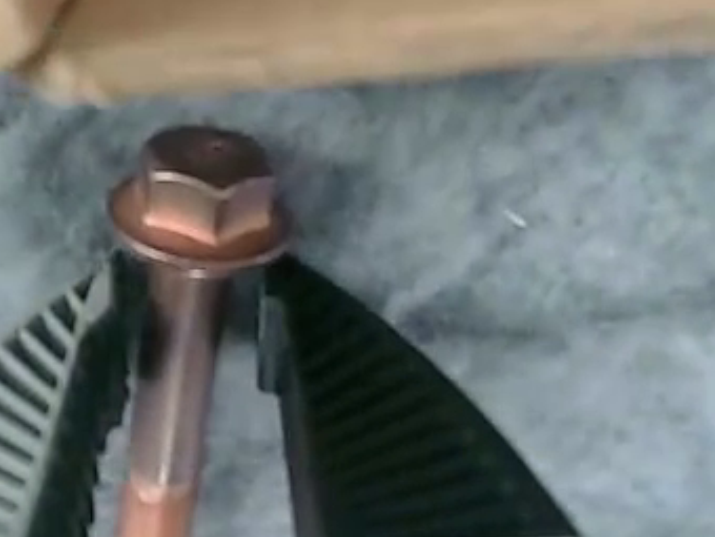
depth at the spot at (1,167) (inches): 4.3
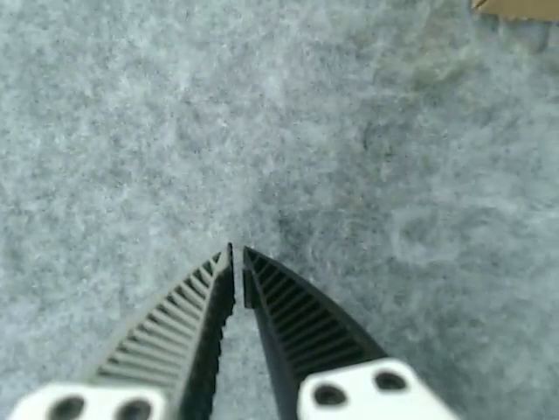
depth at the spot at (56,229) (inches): 6.6
